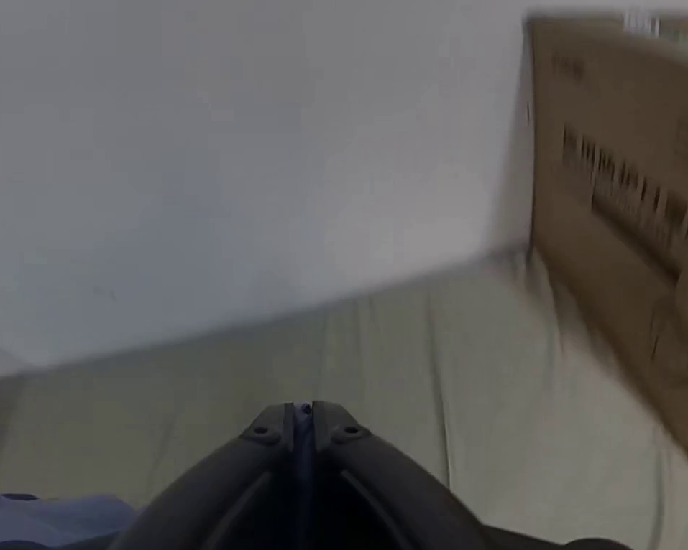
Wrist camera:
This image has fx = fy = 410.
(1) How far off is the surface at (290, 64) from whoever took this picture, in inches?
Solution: Roughly 22.4 inches from the viewpoint.
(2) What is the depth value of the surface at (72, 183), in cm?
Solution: Around 60.0 centimetres.
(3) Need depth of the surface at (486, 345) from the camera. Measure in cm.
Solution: Approximately 67.1 centimetres.
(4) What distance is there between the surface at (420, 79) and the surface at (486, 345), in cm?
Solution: Somewhere around 46.0 centimetres.
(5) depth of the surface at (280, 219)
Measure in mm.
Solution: The depth is 731 millimetres.
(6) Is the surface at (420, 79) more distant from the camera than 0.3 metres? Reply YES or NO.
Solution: YES
